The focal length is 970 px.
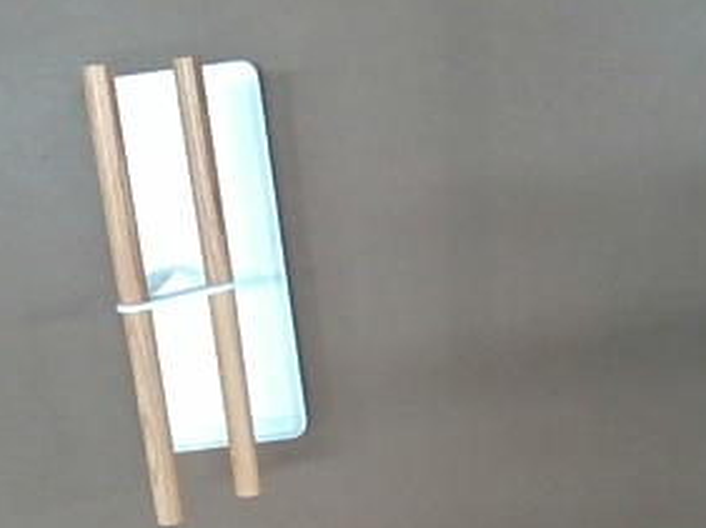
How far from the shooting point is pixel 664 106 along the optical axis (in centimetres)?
61.8

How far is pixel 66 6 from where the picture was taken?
0.60 metres

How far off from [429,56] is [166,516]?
31.7 centimetres

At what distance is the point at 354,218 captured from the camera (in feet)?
2.04

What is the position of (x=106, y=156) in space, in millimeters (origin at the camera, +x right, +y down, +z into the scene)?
(-121, -52, 480)

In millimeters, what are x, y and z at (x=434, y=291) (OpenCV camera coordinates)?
(52, 19, 629)

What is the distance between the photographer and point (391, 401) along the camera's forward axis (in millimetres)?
638

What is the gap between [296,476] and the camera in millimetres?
643

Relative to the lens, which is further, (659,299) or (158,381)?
(659,299)

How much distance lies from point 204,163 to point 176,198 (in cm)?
11.2

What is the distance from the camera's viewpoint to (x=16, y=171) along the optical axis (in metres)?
0.61

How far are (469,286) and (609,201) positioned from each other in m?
0.10

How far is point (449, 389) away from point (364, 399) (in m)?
0.06

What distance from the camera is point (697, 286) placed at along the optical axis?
633 millimetres

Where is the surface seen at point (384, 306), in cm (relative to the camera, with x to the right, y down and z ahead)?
(2.0, 2.9, 63.0)

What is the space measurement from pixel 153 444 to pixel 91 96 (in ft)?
0.59

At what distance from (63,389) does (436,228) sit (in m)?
0.27

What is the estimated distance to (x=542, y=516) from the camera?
65.0 centimetres

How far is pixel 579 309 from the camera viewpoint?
2.076 feet
